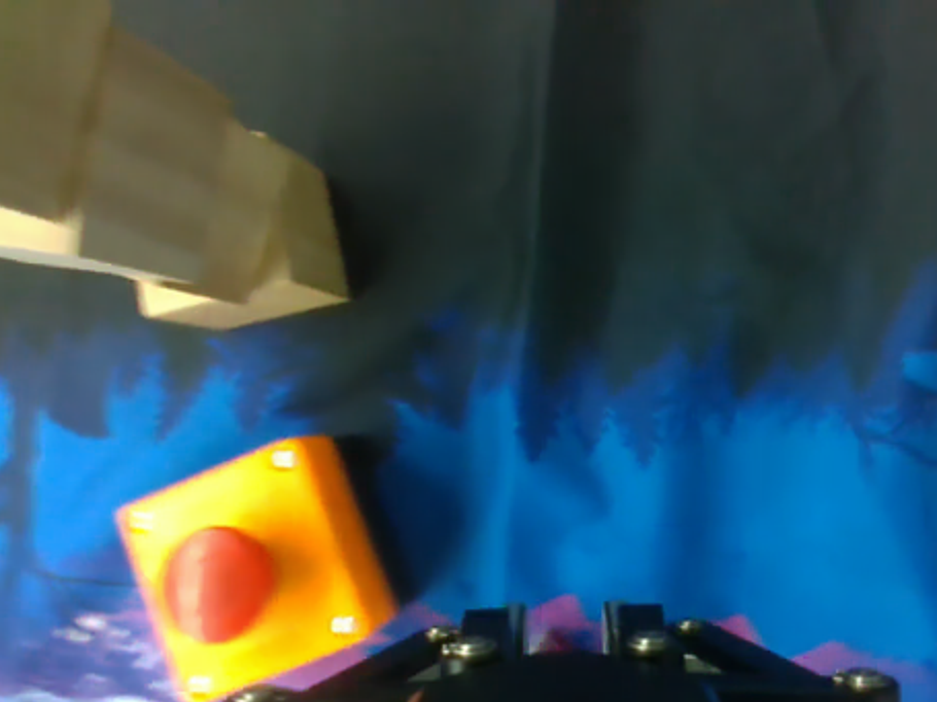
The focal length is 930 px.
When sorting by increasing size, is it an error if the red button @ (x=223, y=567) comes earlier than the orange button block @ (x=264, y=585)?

no

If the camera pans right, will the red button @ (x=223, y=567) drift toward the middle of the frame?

no

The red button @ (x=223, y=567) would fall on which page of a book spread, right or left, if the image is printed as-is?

left

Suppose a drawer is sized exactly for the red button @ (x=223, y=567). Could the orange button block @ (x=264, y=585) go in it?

no

